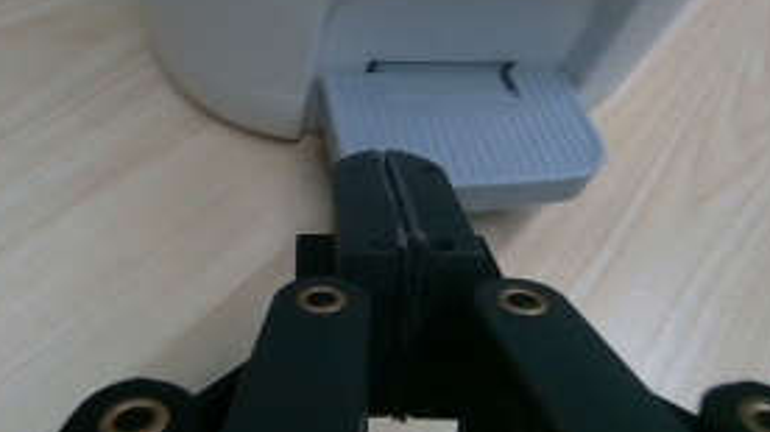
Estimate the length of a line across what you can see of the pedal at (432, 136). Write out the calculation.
Real span ≈ 7.1 cm
Edges: (327, 136), (598, 136)
Span in the image = 598 - 327 = 271 px
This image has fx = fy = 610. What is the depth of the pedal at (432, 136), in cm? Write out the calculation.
Depth = focal length · real span / span in the image = 610 · 7.1 / 271 = 16.0 cm
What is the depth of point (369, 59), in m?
0.158
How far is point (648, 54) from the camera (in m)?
0.229
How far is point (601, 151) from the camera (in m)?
0.152
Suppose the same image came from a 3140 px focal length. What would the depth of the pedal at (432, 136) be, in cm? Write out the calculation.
Depth = focal length · real span / span in the image = 3140 · 7.1 / 271 = 82.3 cm
